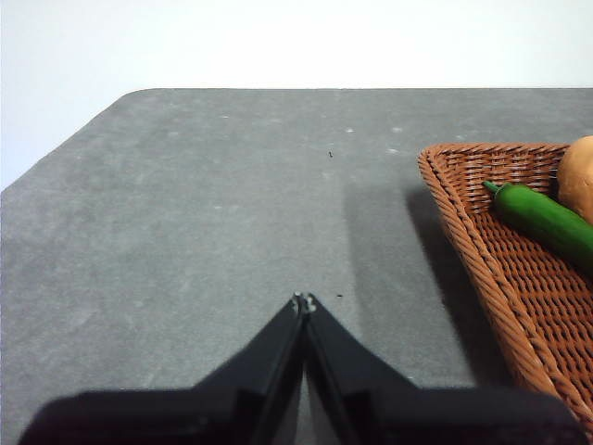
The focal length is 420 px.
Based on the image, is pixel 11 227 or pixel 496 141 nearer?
pixel 11 227

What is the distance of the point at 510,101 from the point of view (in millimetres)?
665

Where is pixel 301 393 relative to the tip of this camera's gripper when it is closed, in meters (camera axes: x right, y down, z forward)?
(-0.002, 0.064, 0.110)

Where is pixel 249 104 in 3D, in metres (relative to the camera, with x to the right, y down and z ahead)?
(-0.086, -0.189, 0.671)

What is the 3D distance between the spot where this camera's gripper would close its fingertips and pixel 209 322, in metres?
0.172

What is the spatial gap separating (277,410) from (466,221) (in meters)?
0.215

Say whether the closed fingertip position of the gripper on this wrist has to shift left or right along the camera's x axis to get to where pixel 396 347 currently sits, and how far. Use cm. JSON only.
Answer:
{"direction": "right", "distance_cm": 5.7}

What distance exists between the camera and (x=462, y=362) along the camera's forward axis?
253 millimetres

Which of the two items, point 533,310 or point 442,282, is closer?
point 533,310

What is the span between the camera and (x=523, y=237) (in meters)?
0.339

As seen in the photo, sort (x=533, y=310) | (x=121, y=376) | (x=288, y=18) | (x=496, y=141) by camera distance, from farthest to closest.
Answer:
(x=288, y=18) → (x=496, y=141) → (x=533, y=310) → (x=121, y=376)

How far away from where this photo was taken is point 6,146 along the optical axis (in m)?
0.747

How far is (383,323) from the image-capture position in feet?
0.918

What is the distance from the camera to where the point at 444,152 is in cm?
36.2

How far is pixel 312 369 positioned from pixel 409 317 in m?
0.194

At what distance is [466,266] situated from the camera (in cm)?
24.4

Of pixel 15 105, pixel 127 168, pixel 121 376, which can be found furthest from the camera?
pixel 15 105

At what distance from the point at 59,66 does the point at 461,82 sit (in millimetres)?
675

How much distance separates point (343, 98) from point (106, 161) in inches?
14.96

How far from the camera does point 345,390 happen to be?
0.076 metres

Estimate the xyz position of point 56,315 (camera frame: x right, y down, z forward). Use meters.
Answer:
(-0.166, 0.062, 0.283)

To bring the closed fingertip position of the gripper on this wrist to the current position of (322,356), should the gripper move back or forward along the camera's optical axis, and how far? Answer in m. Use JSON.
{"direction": "back", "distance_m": 0.032}

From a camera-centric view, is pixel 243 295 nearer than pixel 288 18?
Yes

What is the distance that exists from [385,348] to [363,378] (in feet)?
0.630

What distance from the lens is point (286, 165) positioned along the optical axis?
18.74 inches

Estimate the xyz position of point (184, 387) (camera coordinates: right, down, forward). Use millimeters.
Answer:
(-67, 93, 238)

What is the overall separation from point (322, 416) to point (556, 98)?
740 mm
